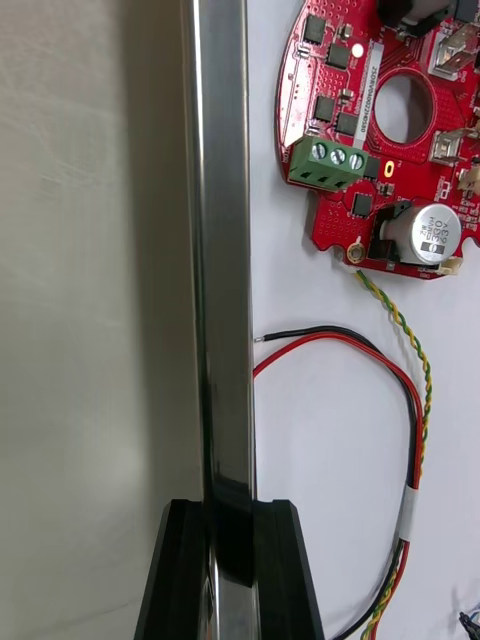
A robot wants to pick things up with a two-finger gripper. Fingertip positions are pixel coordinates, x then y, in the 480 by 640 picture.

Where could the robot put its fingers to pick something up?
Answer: [[312, 222], [332, 108]]

